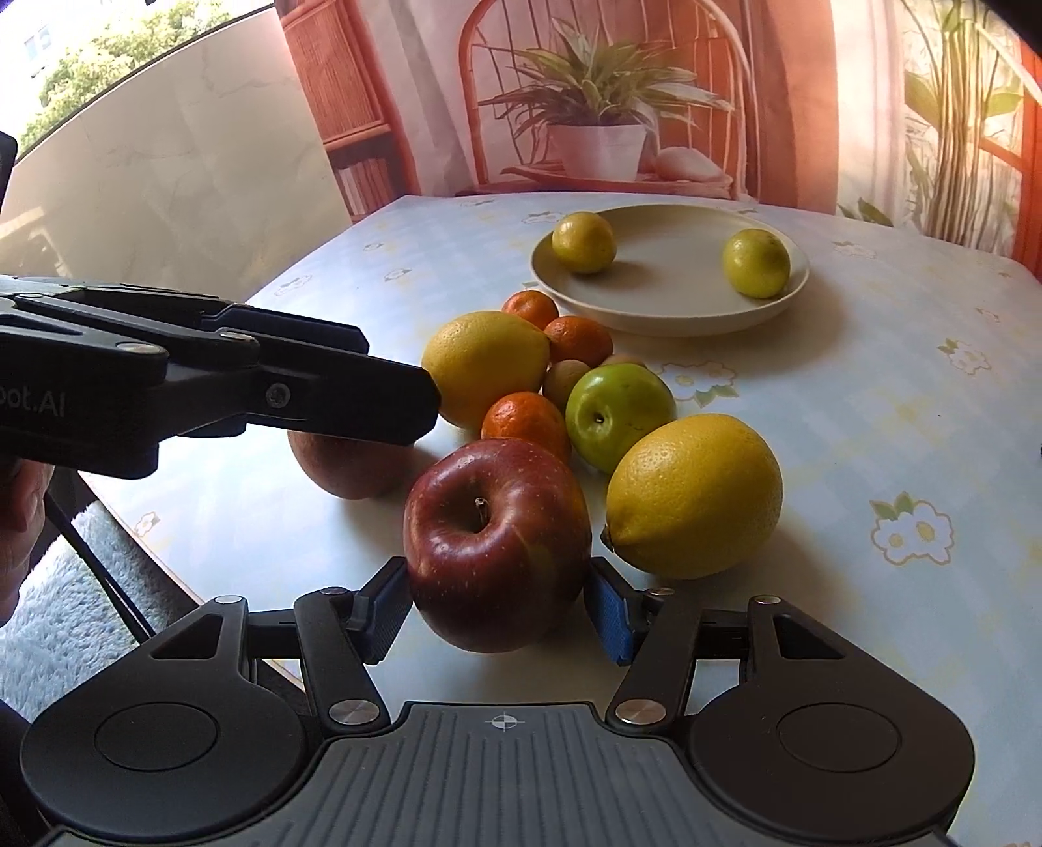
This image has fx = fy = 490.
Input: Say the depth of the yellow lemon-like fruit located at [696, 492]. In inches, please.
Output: Around 5.3 inches.
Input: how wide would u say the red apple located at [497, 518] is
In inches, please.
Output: Around 2.0 inches.
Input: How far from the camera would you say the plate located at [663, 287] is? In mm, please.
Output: Around 304 millimetres.
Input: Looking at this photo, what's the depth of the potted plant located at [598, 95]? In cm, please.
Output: Around 49.5 centimetres.
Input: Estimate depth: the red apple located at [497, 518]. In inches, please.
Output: Around 4.8 inches.
